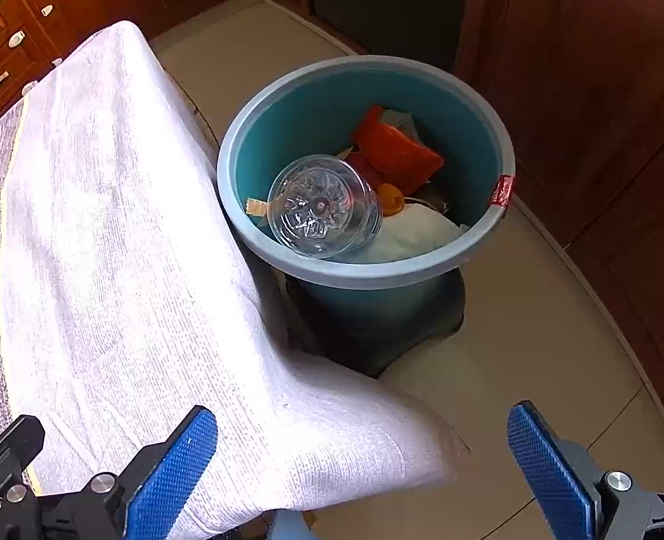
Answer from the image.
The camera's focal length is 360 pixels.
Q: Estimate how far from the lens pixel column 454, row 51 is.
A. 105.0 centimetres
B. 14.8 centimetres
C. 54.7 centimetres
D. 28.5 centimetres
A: C
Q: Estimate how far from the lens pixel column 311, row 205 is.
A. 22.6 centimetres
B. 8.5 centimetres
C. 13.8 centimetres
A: A
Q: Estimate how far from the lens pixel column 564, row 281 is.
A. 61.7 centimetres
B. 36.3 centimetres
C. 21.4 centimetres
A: A
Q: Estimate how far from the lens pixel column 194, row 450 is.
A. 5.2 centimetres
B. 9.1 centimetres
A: B
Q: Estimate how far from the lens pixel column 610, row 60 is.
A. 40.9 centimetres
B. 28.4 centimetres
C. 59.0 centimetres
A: B
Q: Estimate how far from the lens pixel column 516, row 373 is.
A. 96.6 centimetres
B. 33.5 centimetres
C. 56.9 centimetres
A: C
